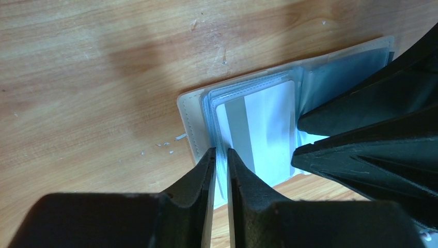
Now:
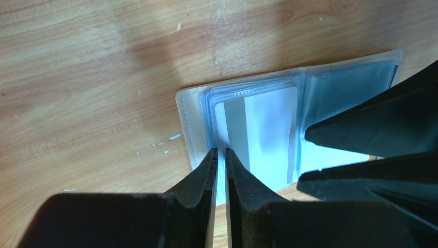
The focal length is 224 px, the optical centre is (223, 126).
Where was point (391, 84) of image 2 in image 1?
hidden
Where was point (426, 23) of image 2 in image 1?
[412, 31]
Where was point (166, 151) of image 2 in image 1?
[171, 151]
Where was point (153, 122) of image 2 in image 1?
[160, 121]
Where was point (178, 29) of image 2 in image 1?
[191, 28]
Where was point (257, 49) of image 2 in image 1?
[265, 50]
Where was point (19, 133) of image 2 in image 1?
[18, 133]
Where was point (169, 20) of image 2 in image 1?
[183, 18]
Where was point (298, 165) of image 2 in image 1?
hidden
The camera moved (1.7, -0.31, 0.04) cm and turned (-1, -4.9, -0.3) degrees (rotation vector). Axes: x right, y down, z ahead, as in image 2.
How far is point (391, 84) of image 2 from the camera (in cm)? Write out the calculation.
Same point in image 1: hidden, so can't triangulate
Depth by eye ≈ 16.7 cm
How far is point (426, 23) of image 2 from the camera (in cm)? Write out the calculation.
Same point in image 1: (412, 31)
Lens distortion: small
With the camera's turn undone = (412, 31) rotated by (1, 4.9, 0.3) degrees = (450, 19)
Shift in x = 450 − 426 = 24 px
Pixels from centre = 450 − 223 = 227 px
Depth = (focal length × move right − pixels from centre × move ahead) / shift = (224 × 1.7 − 227 × 0.04) / 24 = (380.8 − 9.08) / 24 = 371.72 / 24 = 15.5 cm
